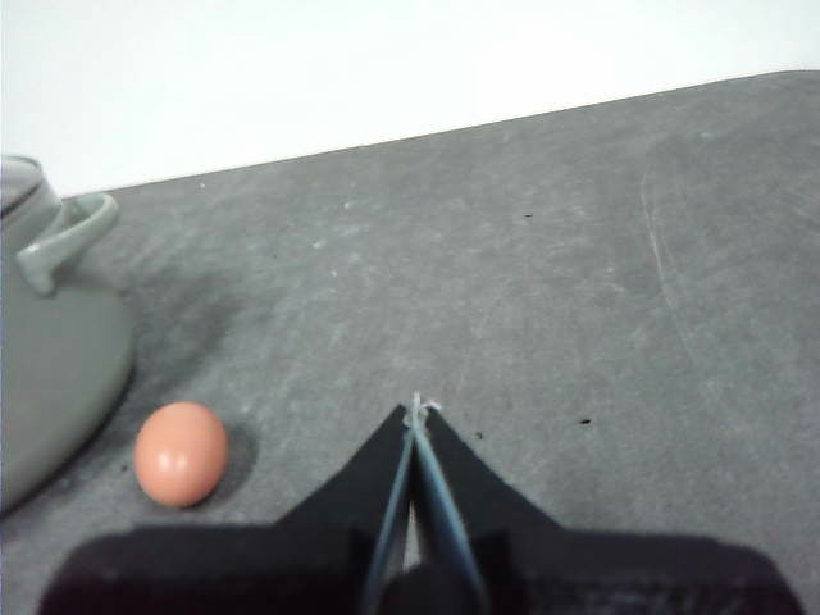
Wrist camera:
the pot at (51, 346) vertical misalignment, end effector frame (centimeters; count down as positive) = 5.5
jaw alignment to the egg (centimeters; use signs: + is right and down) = -11.2, 9.0
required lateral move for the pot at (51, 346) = left
